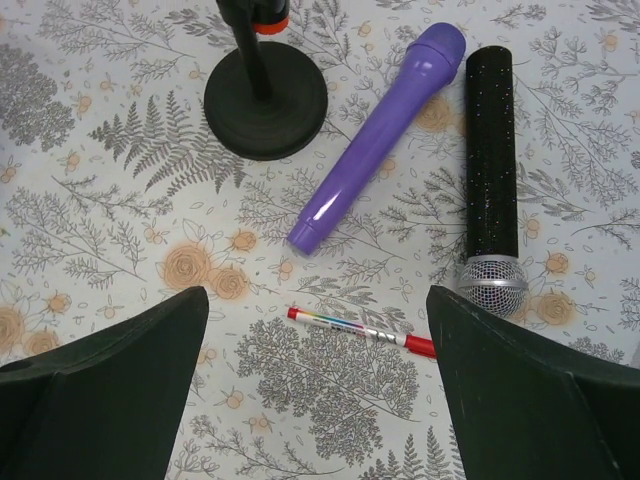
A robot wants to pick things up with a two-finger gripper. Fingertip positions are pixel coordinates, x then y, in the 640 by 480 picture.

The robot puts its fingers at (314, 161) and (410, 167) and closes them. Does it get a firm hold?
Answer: Yes

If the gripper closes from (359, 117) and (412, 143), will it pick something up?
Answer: Yes

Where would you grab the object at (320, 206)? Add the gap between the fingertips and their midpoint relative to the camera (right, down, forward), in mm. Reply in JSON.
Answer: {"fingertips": [[351, 126], [400, 162]], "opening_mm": 56, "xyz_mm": [50, -89, 351]}

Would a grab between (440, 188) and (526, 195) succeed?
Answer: Yes

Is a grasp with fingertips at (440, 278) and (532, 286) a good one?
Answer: No

